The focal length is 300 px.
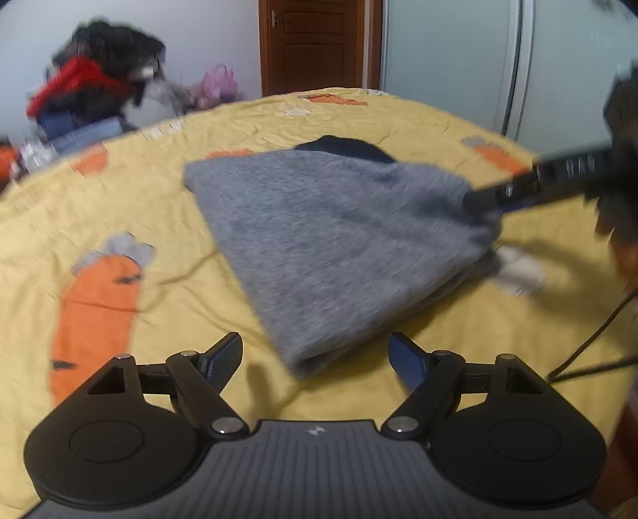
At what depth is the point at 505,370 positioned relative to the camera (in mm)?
75

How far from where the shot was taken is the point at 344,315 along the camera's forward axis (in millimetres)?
161

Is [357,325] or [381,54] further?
[381,54]

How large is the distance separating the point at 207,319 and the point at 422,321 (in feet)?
0.483

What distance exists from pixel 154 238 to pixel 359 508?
11.37 inches

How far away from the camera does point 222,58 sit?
1855 mm

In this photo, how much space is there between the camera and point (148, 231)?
0.272 metres

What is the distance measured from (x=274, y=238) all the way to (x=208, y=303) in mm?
67

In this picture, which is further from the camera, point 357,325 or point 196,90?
point 196,90

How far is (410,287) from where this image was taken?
0.174m

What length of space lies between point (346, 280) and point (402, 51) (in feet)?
4.644

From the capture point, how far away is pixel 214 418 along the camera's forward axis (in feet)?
0.198

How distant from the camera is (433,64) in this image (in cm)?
95.9

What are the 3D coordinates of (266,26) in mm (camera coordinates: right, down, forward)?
(-379, -1853, 1745)

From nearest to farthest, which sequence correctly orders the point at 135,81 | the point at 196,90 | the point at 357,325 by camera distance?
the point at 357,325 → the point at 135,81 → the point at 196,90

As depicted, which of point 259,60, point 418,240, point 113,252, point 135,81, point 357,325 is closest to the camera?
point 357,325

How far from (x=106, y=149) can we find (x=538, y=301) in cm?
78.9

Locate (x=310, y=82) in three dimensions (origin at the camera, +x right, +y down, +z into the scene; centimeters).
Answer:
(-4.2, -155.4, 221.0)

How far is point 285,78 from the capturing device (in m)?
2.106

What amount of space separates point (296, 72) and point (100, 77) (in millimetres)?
1560

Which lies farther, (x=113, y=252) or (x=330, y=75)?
(x=330, y=75)

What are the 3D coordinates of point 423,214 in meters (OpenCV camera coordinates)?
(0.084, -0.039, 0.218)

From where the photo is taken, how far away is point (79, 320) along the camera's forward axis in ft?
0.614
